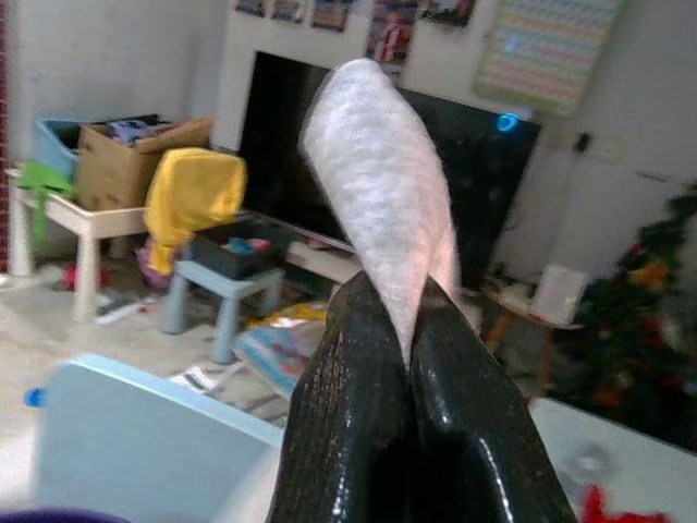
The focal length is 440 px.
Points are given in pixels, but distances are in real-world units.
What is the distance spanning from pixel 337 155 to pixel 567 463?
844 mm

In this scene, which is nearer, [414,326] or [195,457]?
[414,326]

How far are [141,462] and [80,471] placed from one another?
73mm

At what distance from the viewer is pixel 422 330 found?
0.066 m

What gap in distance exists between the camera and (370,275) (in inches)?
2.86

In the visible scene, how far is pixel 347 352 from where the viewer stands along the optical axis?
6.2 centimetres

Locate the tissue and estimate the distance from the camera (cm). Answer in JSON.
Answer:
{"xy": [384, 180], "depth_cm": 7.6}

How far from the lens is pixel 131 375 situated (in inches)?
16.80

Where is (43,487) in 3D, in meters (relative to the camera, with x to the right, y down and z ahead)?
(-0.308, 0.236, 0.452)

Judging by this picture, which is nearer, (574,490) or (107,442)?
(107,442)

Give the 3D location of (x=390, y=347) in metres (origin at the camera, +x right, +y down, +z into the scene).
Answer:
(0.006, 0.013, 0.064)

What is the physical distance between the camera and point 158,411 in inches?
16.12

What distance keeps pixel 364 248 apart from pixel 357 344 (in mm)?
18

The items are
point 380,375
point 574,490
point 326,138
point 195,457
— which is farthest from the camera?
point 574,490

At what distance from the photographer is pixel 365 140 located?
0.261 feet

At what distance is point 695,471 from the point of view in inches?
33.39

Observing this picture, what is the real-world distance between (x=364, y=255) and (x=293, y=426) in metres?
0.029

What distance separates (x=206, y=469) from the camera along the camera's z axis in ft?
1.321
